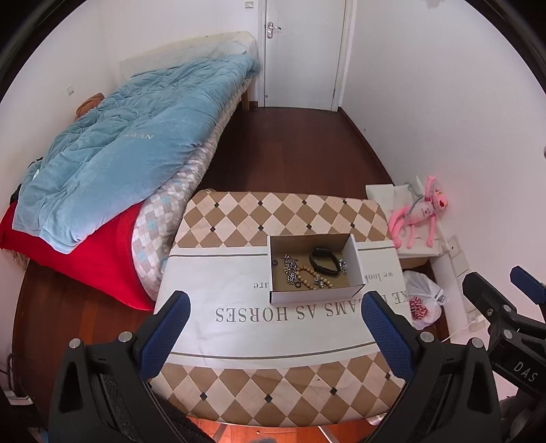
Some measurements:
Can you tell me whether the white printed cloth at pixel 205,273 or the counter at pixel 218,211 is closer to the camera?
the white printed cloth
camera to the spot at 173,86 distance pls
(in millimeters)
1176 millimeters
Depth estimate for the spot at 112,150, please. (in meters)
0.43 meters
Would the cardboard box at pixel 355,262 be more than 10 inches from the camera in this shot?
yes
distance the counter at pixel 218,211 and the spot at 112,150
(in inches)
15 inches
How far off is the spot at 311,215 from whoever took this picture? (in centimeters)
55 centimeters
